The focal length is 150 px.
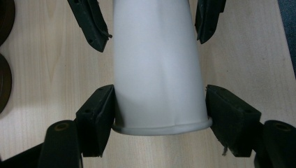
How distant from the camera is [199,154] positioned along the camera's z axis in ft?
0.480

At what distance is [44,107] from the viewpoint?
0.631ft

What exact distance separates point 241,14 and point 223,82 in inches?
2.74

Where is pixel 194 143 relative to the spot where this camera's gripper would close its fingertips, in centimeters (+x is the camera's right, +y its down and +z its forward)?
(3.7, 5.0, 3.4)

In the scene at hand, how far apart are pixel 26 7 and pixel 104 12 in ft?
0.410

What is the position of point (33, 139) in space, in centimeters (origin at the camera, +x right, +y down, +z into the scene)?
(-14.7, 7.0, 19.3)

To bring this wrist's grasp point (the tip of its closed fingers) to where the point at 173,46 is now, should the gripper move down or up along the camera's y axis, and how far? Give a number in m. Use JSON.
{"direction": "up", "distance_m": 0.026}

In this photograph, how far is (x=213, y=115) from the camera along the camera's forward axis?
87 mm

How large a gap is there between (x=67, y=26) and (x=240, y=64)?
20.7cm

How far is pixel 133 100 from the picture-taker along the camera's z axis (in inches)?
3.02

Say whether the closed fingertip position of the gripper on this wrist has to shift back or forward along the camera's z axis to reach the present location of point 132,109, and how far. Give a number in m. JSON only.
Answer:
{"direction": "back", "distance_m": 0.036}

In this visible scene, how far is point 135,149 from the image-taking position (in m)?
0.161

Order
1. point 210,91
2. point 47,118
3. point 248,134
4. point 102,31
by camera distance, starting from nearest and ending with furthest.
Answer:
point 248,134 < point 210,91 < point 102,31 < point 47,118

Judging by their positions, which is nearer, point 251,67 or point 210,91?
point 210,91

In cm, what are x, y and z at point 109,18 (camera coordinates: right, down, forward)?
(-4.7, -8.0, 18.2)

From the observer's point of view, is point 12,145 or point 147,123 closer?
point 147,123

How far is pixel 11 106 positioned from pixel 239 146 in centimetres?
26.5

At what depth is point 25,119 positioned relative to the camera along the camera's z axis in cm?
19.8

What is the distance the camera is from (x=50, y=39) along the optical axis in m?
0.199

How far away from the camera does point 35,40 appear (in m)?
0.205

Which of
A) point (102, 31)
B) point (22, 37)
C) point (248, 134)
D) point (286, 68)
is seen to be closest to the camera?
point (248, 134)

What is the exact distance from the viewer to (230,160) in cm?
14.0

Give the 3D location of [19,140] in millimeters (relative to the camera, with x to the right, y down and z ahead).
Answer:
(-169, 74, 197)

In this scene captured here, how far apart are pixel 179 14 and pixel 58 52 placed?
0.175 metres

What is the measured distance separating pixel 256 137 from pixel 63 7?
242 millimetres

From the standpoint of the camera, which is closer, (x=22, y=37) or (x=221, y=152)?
(x=221, y=152)

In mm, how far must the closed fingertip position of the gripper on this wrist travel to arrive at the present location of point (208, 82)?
63
